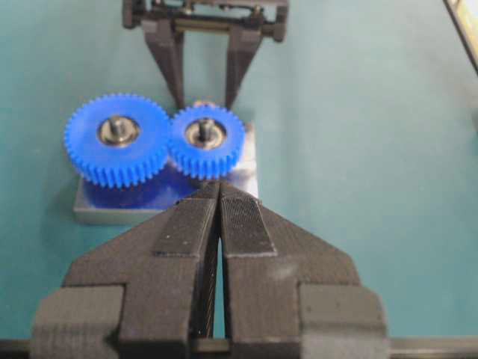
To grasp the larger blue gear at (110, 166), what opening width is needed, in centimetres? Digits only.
7.9
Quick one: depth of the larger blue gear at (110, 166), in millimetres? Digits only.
351
